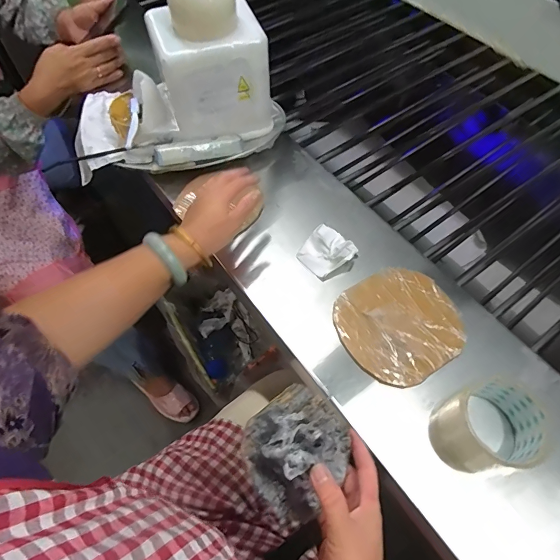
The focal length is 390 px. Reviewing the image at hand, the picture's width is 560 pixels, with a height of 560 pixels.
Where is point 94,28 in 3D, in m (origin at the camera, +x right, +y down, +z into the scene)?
(-0.352, -0.476, 0.739)

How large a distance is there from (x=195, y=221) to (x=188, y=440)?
1.011 feet

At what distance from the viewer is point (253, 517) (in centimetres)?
47.6

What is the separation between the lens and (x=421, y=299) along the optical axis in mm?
516

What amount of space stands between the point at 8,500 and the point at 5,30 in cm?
98.7

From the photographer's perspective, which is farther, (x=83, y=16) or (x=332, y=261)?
(x=83, y=16)

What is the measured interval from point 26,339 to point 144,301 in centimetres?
12.5

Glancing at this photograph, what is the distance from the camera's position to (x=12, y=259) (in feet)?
2.637

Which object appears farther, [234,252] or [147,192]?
[147,192]

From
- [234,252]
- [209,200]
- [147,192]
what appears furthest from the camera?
[147,192]

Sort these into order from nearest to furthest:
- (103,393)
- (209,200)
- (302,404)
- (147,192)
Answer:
(302,404), (209,200), (103,393), (147,192)

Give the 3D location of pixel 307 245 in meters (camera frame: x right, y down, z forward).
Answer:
(0.039, -0.049, 0.558)

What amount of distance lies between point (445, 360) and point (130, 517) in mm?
375

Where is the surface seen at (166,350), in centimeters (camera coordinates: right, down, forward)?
(-33.7, 20.9, 116.1)

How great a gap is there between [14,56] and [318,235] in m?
0.811

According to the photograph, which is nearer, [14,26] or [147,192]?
[14,26]

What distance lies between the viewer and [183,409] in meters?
1.127

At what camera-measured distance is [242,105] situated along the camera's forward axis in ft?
2.034

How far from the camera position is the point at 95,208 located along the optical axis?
1.254 m

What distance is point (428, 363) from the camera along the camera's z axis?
46.9 cm

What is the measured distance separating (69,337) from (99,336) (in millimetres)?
30

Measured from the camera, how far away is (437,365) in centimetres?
47.2

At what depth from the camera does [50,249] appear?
854 mm
